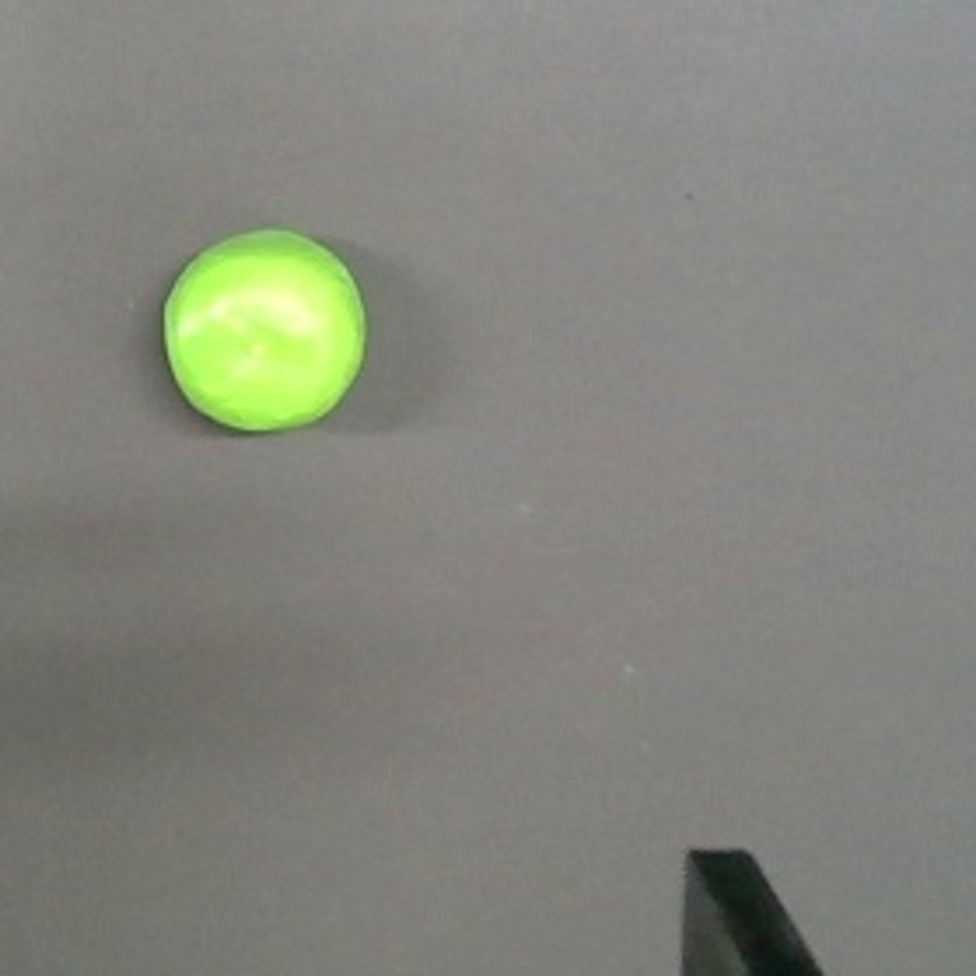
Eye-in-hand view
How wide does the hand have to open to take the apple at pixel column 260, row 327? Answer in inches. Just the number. 3.0
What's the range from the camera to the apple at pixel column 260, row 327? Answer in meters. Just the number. 0.494
